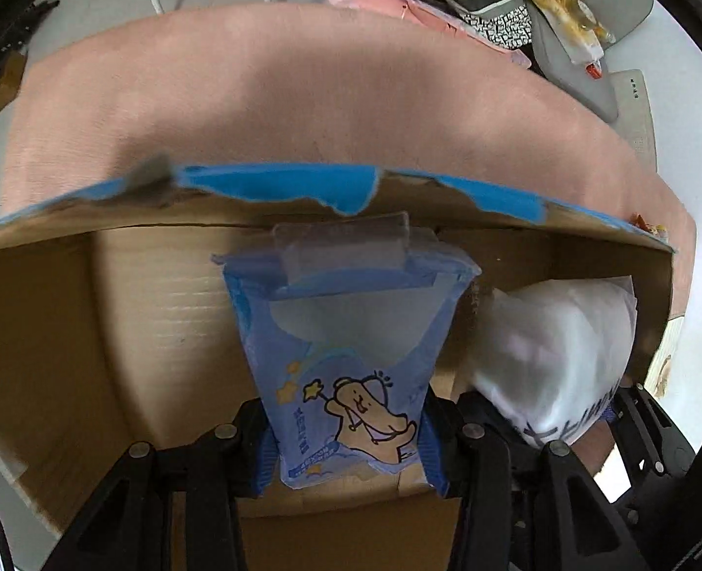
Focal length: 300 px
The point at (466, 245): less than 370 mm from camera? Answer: yes
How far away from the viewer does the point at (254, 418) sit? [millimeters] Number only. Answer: 82
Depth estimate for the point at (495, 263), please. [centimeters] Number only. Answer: 15.9
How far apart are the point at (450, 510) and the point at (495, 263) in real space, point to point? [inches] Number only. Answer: 6.3
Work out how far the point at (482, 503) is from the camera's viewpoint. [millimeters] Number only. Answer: 47
